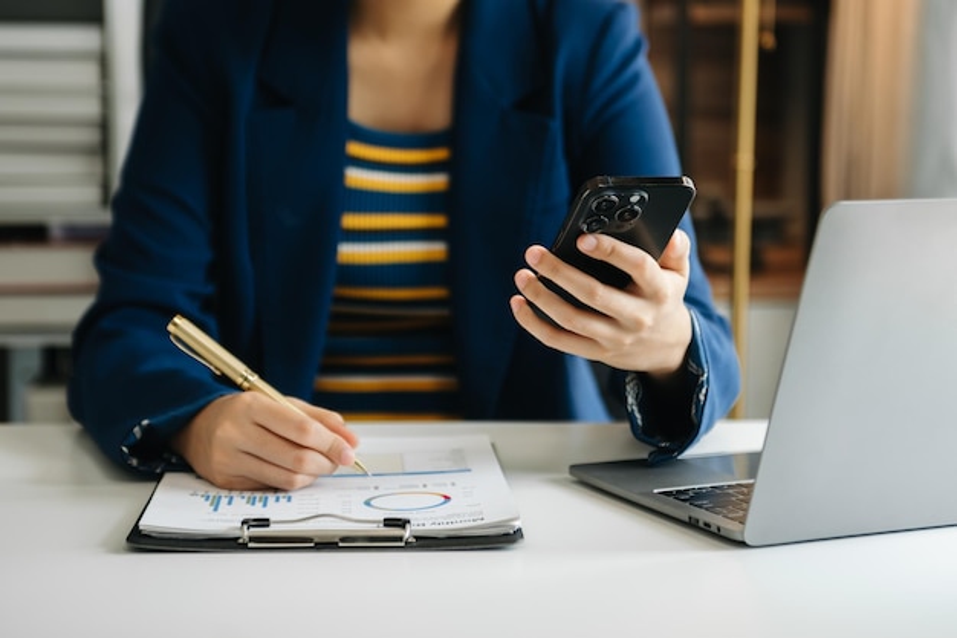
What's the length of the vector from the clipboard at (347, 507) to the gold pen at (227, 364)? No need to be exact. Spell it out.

Five inches

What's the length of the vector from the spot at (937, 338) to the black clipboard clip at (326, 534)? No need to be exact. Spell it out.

Fourteen inches

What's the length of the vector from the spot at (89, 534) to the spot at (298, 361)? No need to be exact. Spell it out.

Seventeen inches

